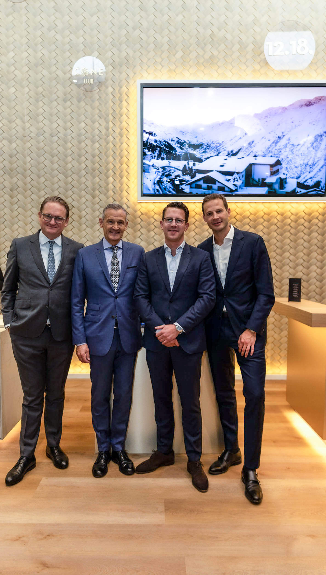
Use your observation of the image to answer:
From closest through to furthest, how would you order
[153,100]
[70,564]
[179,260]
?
[70,564]
[179,260]
[153,100]

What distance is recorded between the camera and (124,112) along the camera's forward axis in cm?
421

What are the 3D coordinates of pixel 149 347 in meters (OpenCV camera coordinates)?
(-0.09, 0.40, 2.40)

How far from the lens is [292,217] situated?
14.2 feet

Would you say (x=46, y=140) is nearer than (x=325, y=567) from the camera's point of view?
No

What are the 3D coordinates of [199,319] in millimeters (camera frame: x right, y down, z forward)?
(229, 201, 2275)

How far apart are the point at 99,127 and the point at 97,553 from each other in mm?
4058

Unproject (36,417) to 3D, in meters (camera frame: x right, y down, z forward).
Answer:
(-0.89, 0.92, 2.53)

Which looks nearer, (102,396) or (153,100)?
(102,396)

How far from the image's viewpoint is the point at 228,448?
2.59 m

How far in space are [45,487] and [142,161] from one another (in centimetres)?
337

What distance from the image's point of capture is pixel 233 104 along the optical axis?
13.6 feet

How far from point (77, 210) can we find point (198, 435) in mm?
3002

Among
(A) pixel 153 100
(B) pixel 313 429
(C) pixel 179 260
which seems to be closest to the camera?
(C) pixel 179 260

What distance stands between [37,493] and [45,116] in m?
3.91

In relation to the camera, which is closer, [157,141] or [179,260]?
[179,260]

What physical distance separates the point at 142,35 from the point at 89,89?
0.88 meters

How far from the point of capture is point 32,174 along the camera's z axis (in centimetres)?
430

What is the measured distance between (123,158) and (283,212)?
80.0 inches

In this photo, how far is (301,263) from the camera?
440 centimetres

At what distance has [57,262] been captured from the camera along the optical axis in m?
2.47

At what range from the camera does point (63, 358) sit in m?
2.53

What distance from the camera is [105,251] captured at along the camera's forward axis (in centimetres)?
250
